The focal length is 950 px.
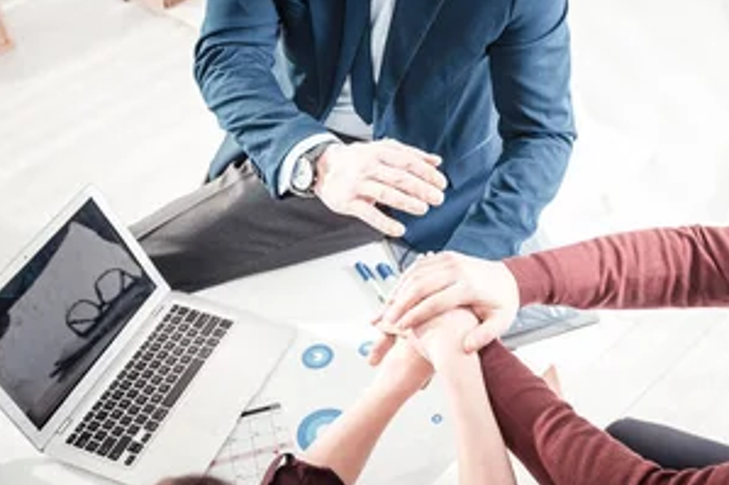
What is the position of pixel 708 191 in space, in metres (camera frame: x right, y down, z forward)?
(0.92, -0.14, 2.45)

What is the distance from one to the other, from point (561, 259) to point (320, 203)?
631 millimetres

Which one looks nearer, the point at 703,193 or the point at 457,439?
the point at 457,439

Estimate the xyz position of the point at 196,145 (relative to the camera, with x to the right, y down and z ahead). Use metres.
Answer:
(-0.57, -0.34, 3.30)

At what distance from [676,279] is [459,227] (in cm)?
53

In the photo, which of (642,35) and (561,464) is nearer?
(561,464)

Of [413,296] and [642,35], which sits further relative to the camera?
[642,35]

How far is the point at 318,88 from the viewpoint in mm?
1830

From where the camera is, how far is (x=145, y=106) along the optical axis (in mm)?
3512

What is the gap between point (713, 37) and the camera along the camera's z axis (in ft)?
6.99

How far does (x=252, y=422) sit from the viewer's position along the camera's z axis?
145 centimetres

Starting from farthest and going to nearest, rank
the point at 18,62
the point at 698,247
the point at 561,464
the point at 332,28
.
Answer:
1. the point at 18,62
2. the point at 332,28
3. the point at 698,247
4. the point at 561,464

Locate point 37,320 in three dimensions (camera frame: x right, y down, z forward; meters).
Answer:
(-0.47, 0.11, 1.43)

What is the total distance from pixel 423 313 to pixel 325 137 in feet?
1.53

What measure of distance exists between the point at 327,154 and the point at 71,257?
18.0 inches

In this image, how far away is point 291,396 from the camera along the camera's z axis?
1476 mm

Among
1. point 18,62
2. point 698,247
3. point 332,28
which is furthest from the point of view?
point 18,62

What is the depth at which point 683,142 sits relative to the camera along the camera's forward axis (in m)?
2.39

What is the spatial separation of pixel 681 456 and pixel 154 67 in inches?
107

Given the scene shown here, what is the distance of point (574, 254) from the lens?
1.45m

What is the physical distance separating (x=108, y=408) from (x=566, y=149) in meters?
0.98

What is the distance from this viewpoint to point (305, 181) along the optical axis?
5.56ft

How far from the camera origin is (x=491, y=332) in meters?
1.34
